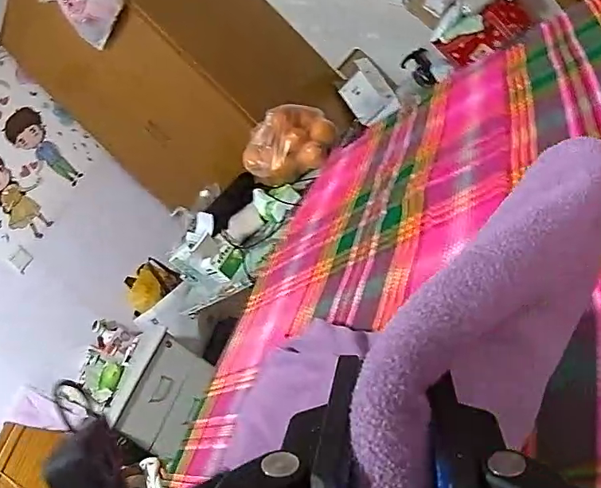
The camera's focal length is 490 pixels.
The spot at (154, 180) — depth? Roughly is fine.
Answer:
About 7 feet.
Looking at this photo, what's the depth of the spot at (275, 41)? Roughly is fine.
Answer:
About 6 feet.
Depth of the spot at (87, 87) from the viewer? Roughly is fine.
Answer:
About 6 feet.
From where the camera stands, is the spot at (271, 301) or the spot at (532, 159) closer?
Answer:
The spot at (532, 159).
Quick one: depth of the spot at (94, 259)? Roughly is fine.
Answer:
About 7 feet.
